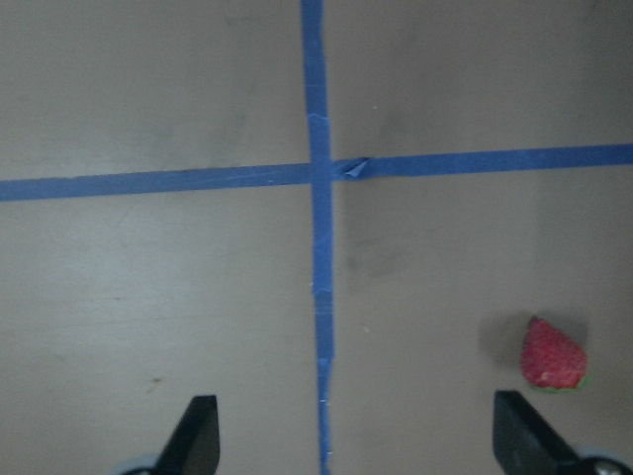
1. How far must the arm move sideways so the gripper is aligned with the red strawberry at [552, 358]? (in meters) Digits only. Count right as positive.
+0.102
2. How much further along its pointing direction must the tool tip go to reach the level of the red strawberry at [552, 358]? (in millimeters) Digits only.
65
